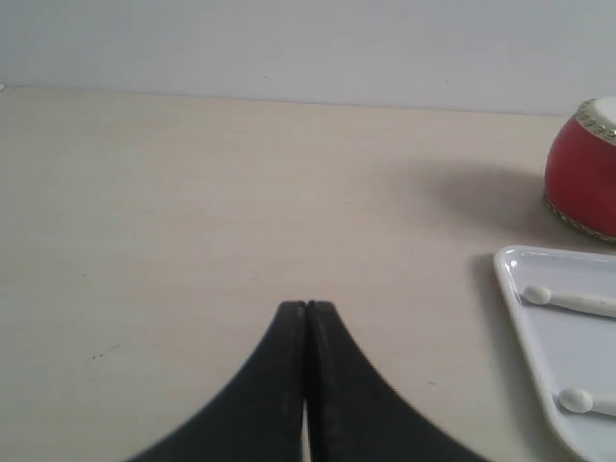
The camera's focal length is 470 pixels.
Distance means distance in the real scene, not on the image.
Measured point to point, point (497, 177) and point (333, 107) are 24 cm apart.
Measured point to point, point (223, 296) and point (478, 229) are 25 cm apart.
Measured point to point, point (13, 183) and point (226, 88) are 30 cm apart.
